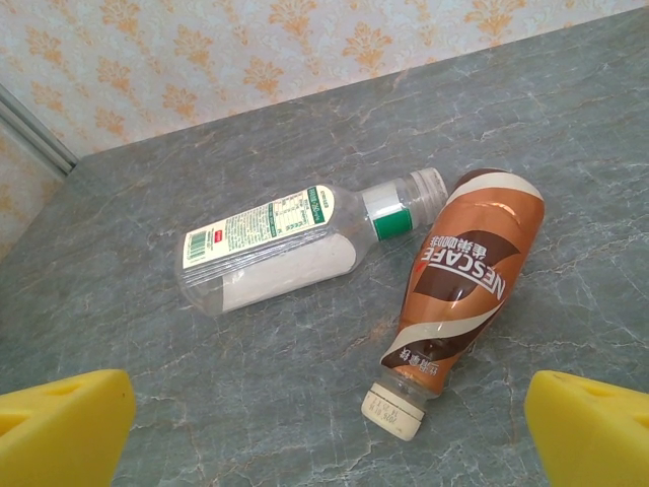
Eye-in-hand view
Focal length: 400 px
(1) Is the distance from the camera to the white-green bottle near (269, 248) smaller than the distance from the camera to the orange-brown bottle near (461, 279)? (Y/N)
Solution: N
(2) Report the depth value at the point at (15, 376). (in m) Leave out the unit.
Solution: 0.376
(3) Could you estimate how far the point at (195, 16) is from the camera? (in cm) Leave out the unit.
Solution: 47.6
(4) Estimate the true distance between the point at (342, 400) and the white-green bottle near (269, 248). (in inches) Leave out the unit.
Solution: 4.4
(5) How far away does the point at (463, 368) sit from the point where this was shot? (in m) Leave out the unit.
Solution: 0.237
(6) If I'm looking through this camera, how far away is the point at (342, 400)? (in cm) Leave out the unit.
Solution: 25.1
